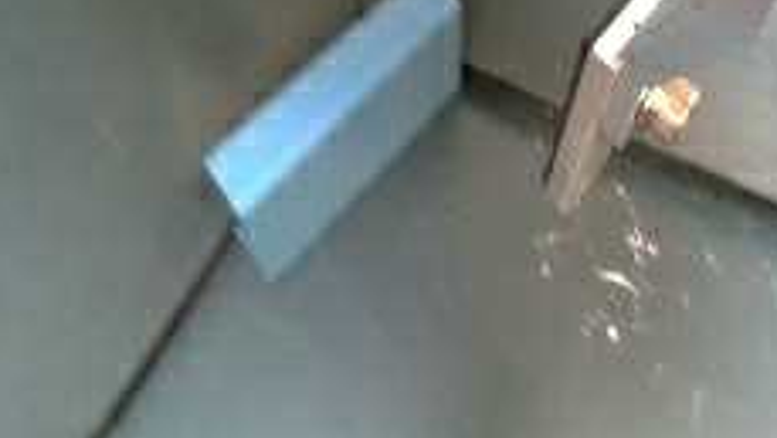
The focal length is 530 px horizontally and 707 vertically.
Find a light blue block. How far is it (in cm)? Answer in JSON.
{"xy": [303, 157], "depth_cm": 17.3}
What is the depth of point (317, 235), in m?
0.198
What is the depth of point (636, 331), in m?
0.177
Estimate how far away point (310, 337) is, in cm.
18.2
